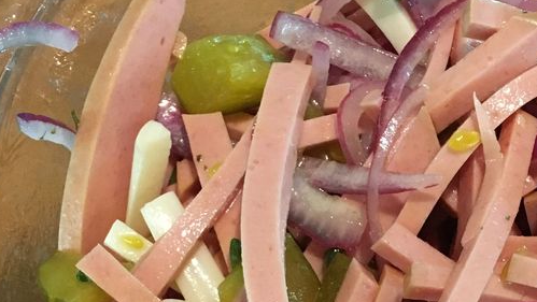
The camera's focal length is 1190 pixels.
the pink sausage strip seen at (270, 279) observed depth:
203mm.
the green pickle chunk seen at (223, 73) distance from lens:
228mm.
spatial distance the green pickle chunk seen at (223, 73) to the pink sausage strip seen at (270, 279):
48mm.
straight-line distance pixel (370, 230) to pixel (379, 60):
37mm.
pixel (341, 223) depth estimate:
217mm.
